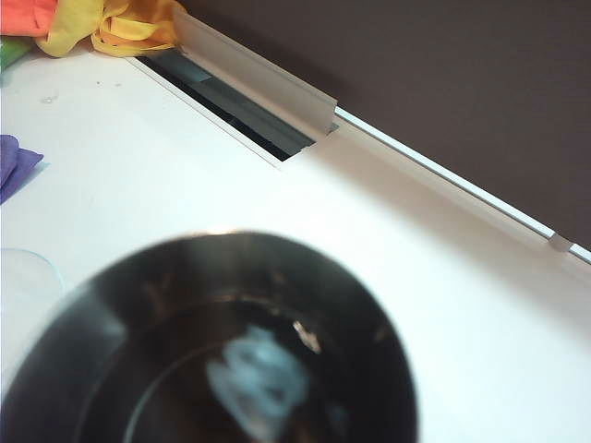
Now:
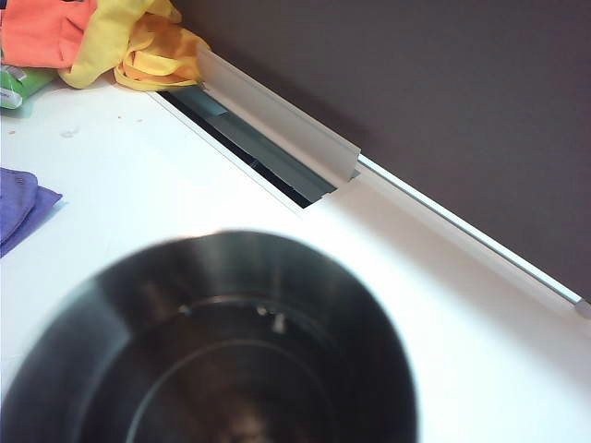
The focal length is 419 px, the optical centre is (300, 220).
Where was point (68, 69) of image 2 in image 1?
[45, 37]
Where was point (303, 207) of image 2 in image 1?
[282, 160]
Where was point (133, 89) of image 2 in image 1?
[111, 56]
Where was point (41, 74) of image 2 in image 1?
[18, 43]
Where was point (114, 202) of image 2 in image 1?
[95, 162]
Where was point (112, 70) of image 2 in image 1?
[89, 37]
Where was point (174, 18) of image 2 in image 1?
out of view
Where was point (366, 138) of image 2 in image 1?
[344, 92]
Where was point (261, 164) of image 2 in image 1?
[240, 121]
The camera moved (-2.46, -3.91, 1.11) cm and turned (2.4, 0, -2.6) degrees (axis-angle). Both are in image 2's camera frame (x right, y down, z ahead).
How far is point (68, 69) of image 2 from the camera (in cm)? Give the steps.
In image 1: (45, 37)
Lens distortion: small
Corrected for the turn = (45, 37) rotated by (-2.4, 0, 2.6) degrees = (58, 46)
Disparity in y = 46 - 69 = -23 px
Pixels from centre = 46 - 220 = -174 px
Depth = (focal length * move down - pixels from centre * move ahead) / disparity = (419 * (-3.91) - (-174) * 1.11) / (-23) = (-1638.29 - (-193.14)) / (-23) = -1445.15 / (-23) = 62.8 cm
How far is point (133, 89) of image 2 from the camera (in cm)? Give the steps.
In image 1: (111, 56)
Lens distortion: small
Corrected for the turn = (111, 56) rotated by (-2.4, 0, 2.6) degrees = (121, 68)
Disparity in y = 68 - 89 = -21 px
Pixels from centre = 68 - 220 = -152 px
Depth = (focal length * move down - pixels from centre * move ahead) / disparity = (419 * (-3.91) - (-152) * 1.11) / (-21) = (-1638.29 - (-168.72)) / (-21) = -1469.57 / (-21) = 70.0 cm
